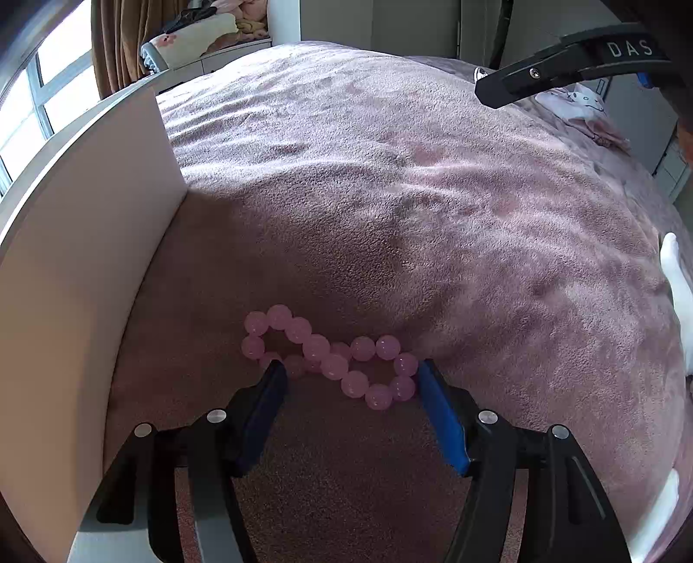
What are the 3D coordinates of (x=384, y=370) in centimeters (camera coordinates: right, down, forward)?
(1.6, 3.1, 11.4)

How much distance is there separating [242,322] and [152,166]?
0.378 feet

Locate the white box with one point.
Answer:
(87, 243)

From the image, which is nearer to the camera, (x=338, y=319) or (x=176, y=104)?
(x=338, y=319)

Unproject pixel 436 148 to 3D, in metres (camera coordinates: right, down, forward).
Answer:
(0.073, -0.126, 0.190)

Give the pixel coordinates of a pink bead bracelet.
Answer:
(334, 357)

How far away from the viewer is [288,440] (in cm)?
9.5

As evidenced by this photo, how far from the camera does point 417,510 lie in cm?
8.1

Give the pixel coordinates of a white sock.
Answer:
(678, 303)

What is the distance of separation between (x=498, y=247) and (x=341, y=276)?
0.101m

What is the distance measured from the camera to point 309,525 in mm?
77

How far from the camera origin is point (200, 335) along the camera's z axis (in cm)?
11.4

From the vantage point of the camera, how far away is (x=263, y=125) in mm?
211

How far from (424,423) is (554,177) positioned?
22.5 centimetres

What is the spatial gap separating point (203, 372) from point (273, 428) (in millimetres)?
41

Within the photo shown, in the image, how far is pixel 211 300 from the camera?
0.403 feet

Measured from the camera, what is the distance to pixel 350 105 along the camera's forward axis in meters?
0.219

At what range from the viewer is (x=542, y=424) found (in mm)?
102

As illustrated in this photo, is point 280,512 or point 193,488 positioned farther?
point 280,512

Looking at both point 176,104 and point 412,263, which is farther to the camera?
point 176,104
